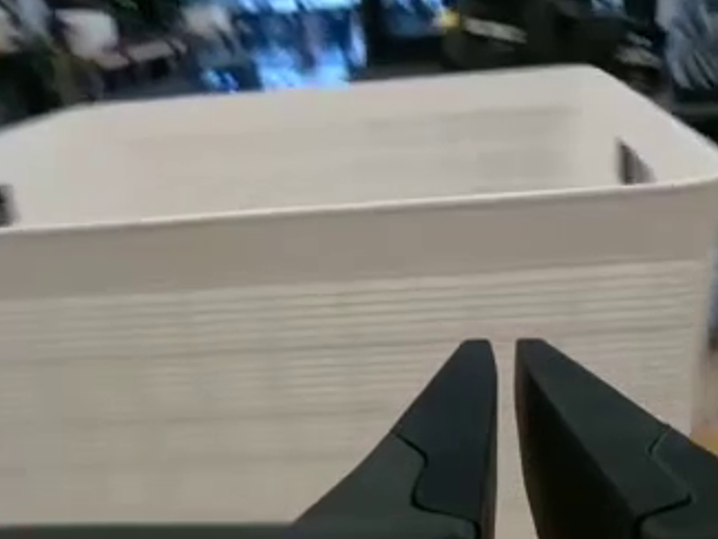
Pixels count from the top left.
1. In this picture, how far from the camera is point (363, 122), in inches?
19.3 inches from the camera.
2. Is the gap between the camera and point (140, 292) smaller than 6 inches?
No
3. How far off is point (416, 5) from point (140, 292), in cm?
They're about 106.8 centimetres apart.
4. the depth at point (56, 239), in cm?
23.7 centimetres from the camera.
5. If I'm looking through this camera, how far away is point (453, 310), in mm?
It's about 231 millimetres away.
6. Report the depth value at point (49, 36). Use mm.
Maybe 3936 millimetres.
